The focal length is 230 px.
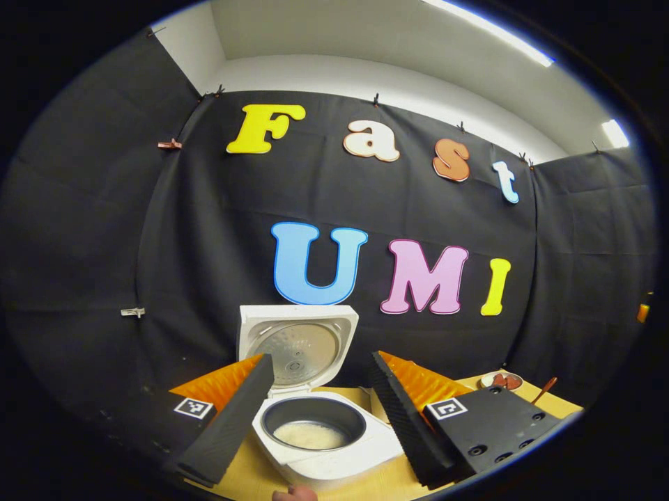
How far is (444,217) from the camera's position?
81.1 centimetres

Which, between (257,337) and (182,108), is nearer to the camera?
(257,337)

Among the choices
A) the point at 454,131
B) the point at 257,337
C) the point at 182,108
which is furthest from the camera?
the point at 454,131

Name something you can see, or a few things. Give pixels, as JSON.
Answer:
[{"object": "spoon handle", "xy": [544, 390]}, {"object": "white rice cooker", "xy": [318, 445]}]

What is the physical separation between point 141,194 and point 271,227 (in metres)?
0.533

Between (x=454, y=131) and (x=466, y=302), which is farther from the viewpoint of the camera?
(x=454, y=131)

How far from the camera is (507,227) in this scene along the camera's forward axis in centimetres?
86.4

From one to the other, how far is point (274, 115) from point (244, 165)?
1.034ft

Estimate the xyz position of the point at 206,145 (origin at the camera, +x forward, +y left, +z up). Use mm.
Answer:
(713, 514, 497)

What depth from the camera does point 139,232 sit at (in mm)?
581

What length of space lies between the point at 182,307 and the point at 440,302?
97.2cm

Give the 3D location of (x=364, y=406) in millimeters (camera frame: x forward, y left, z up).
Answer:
(534, -107, -554)

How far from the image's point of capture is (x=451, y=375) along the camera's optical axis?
0.753m

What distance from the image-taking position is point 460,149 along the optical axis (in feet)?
2.801

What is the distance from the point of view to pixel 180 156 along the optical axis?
2.244 feet

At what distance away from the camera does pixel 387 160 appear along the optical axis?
0.809 metres

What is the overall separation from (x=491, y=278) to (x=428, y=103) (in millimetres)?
1091

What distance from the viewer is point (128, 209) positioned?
512 millimetres
